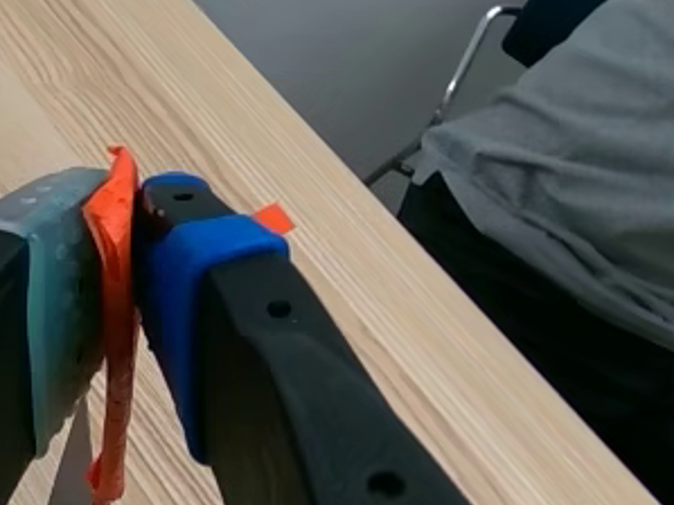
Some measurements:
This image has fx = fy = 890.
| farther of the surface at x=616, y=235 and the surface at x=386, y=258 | The surface at x=616, y=235 |
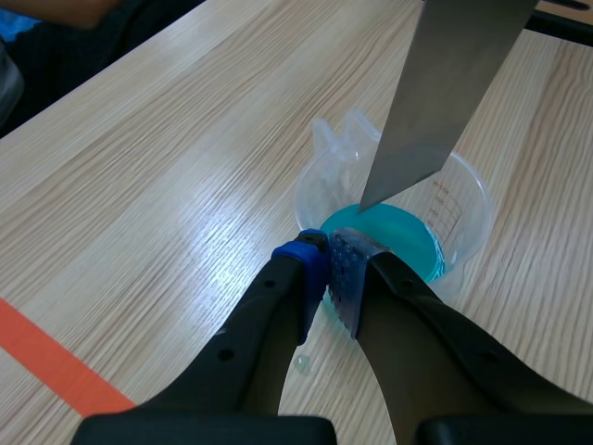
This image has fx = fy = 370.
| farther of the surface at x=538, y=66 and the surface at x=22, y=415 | The surface at x=538, y=66 |
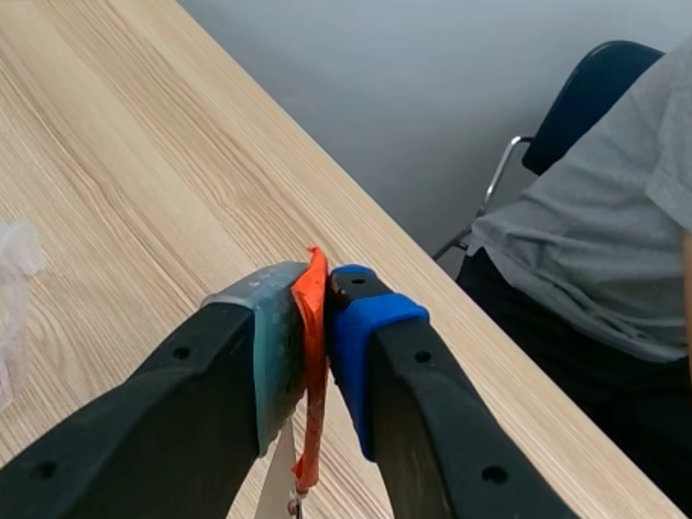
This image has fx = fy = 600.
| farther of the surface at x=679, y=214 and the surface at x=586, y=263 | The surface at x=586, y=263 |
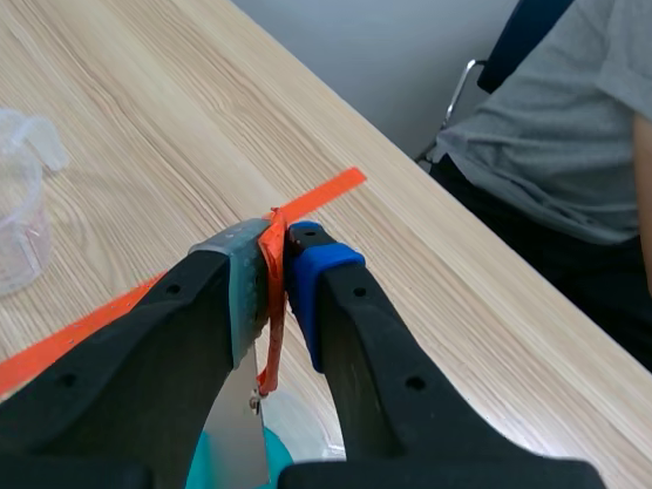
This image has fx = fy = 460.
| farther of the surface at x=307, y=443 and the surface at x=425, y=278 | The surface at x=425, y=278 |
